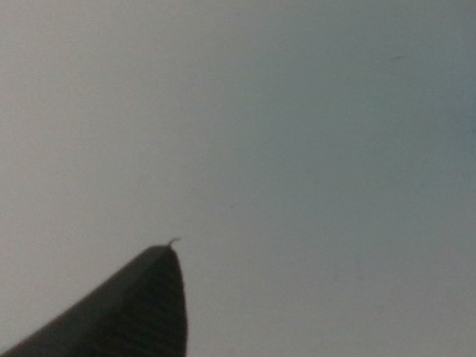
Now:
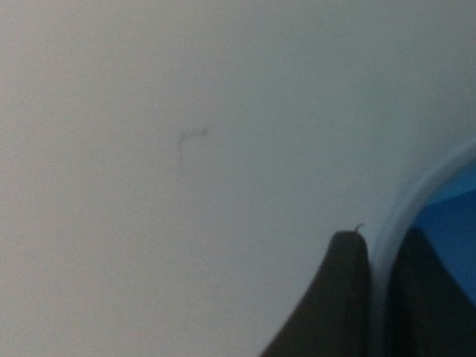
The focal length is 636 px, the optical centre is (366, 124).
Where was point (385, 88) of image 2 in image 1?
[465, 45]
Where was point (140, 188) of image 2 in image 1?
[367, 89]
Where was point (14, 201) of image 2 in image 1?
[316, 97]
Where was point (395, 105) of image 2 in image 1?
[470, 51]
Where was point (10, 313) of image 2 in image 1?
[317, 140]
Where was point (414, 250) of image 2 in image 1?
on the gripper
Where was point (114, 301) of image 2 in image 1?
[360, 133]
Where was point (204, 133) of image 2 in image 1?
[392, 67]
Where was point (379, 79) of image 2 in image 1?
[462, 42]
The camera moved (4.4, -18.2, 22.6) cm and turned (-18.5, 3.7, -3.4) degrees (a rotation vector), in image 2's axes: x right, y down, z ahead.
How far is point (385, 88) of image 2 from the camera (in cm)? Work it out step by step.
Same point in image 1: (465, 45)
Lens distortion: small
With the camera's turn undone = (465, 45) rotated by (18.5, -3.7, 3.4) degrees = (442, -173)
Disparity in y = -173 − 88 = -261 px
Pixels from centre = -173 − 124 = -297 px
Depth = (focal length × move down − pixels from centre × move ahead) / disparity = (636 × (-18.2) − (-297) × 22.6) / (-261) = (-11575.2 − (-6712.2)) / (-261) = -4863 / (-261) = 18.6 cm
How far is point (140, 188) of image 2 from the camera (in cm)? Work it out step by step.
Same point in image 1: (367, 89)
Lens distortion: small
With the camera's turn undone = (367, 89) rotated by (18.5, -3.7, 3.4) degrees = (333, -130)
Disparity in y = -130 − 188 = -318 px
Pixels from centre = -130 − 124 = -254 px
Depth = (focal length × move down − pixels from centre × move ahead) / disparity = (636 × (-18.2) − (-254) × 22.6) / (-318) = (-11575.2 − (-5740.4)) / (-318) = -5834.8 / (-318) = 18.3 cm
